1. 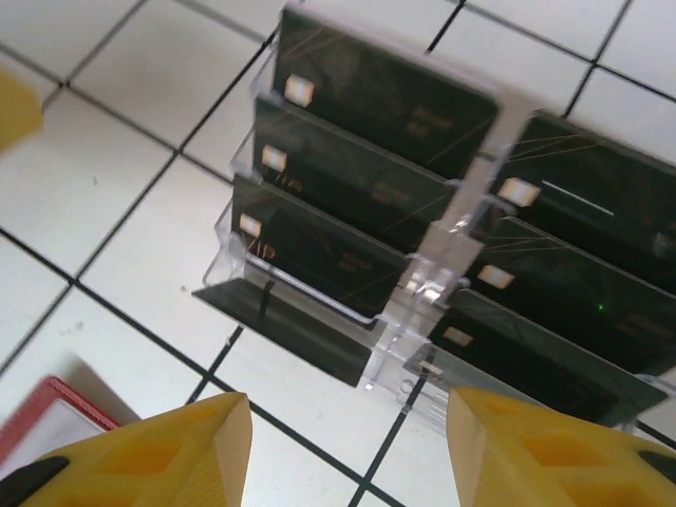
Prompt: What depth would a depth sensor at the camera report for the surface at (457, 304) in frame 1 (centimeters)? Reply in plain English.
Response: Roughly 17.4 cm.

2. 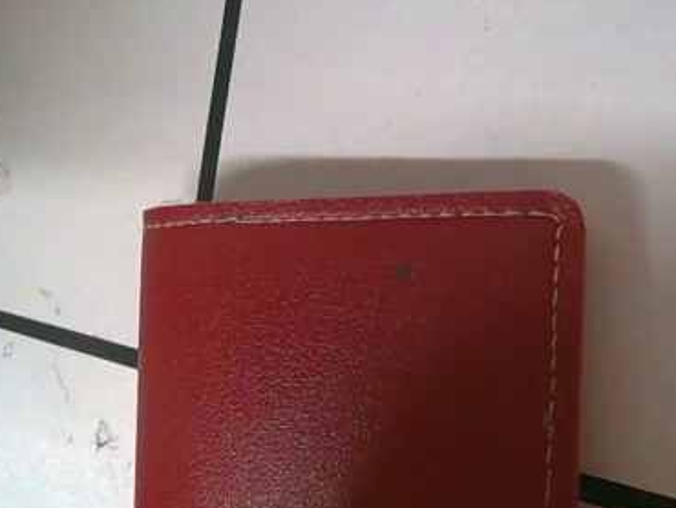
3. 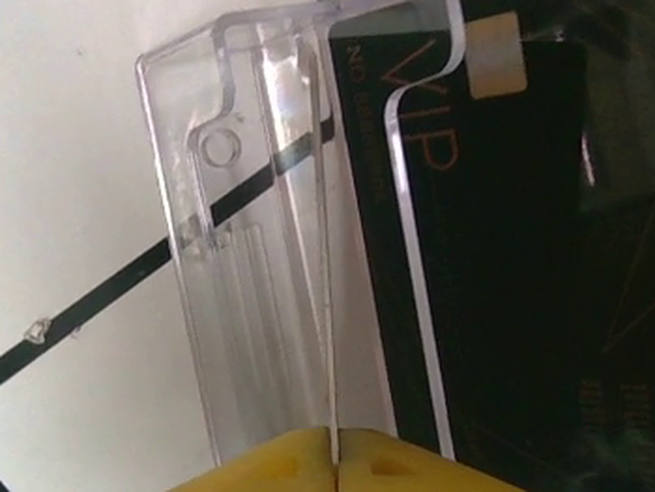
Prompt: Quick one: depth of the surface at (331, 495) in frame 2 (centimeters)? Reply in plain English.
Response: 10.2 cm.

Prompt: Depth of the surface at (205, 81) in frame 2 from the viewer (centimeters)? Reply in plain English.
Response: That's 14.1 cm.

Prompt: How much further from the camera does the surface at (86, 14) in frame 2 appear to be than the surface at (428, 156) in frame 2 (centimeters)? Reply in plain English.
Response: Just about 4.5 cm.

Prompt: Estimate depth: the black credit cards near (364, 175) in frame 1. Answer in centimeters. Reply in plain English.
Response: 16.7 cm.

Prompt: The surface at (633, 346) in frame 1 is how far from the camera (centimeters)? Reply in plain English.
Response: Depth: 15.8 cm.

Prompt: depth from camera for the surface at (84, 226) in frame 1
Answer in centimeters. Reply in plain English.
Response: Looks like 25.3 cm.

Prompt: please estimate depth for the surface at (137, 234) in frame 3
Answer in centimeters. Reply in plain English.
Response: It's 13.1 cm away.

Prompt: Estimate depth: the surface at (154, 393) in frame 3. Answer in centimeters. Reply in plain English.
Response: The surface at (154, 393) in frame 3 sits about 13.4 cm away.

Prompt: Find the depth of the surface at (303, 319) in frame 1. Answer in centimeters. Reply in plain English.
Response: It's 22.9 cm away.

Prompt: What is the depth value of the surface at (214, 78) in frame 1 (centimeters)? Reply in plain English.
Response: Approximately 28.1 cm.

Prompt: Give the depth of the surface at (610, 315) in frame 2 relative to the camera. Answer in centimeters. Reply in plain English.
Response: Somewhere near 9.8 cm.

